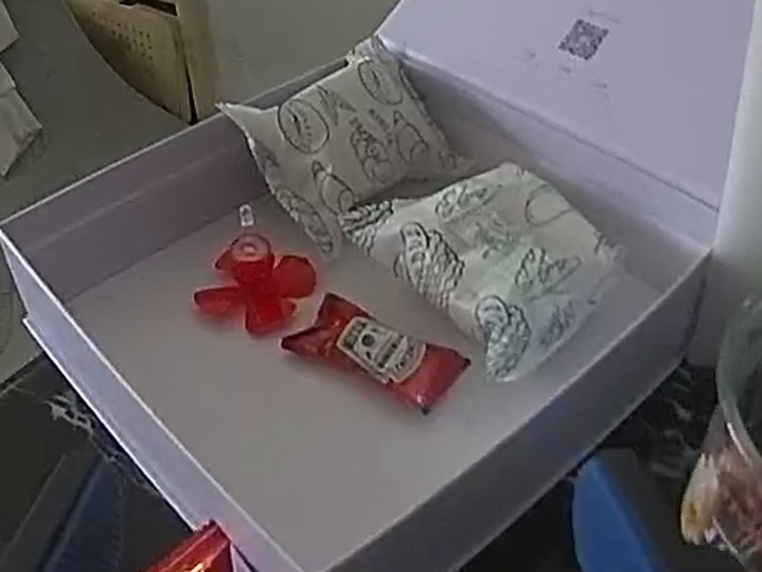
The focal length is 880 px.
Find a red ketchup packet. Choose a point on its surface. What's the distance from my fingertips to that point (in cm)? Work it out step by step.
Where the fingertips would meet: pixel (355, 473), depth ≈ 12.9 cm
Red ketchup packet: pixel (406, 366), depth ≈ 34.8 cm
Ahead = object depth − fingertip depth = 34.8 − 12.9 = 21.9 cm
Right of the fingertips ≈ 2.2 cm
Down from the fingertips ≈ 1.8 cm
Distance = √(ahead² + right² + down²) = √(21.9² + 2.2² + 1.8²) = 22.1 cm
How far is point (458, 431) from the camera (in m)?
0.33
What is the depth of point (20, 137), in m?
0.94
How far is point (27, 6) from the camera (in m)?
0.96
